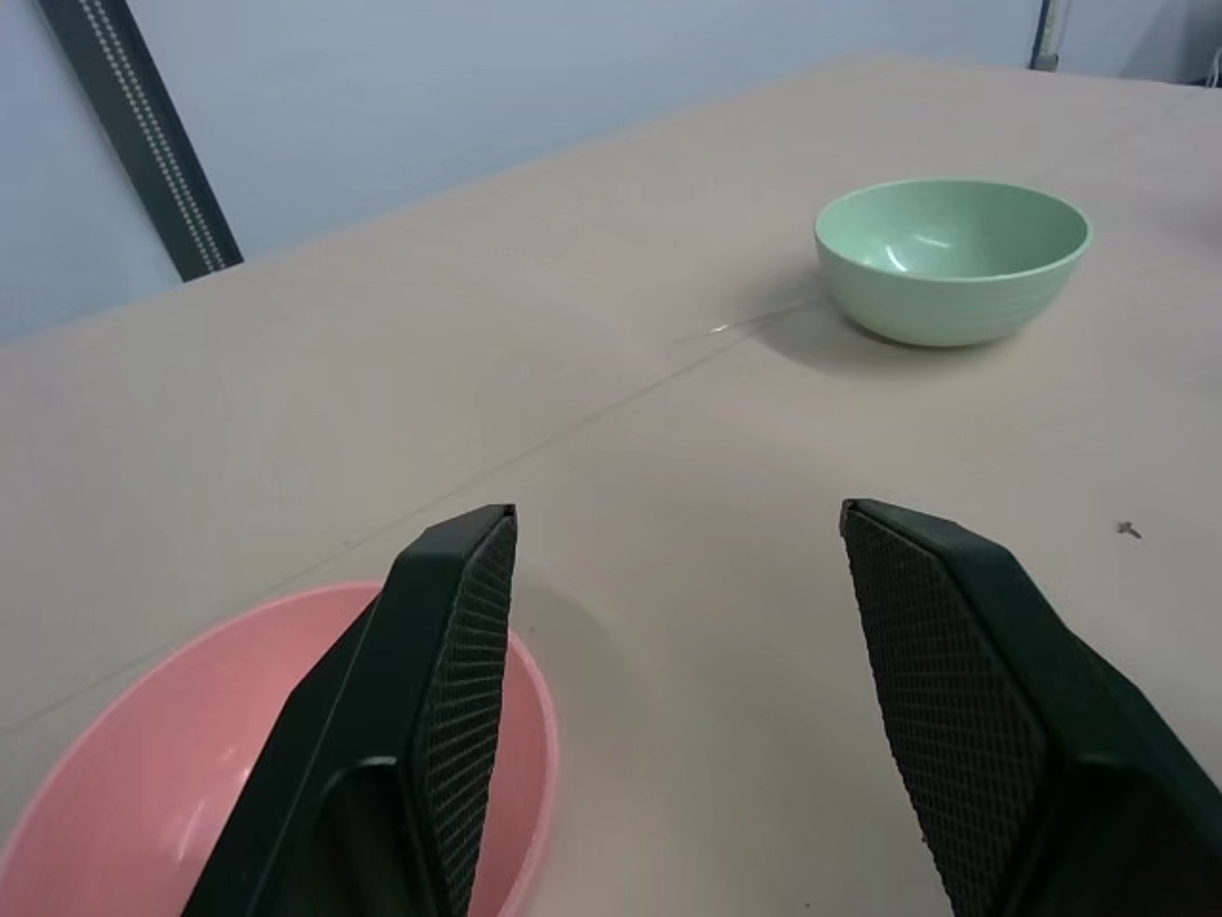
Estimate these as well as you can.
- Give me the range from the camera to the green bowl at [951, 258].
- 426 mm
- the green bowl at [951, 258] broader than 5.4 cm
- yes
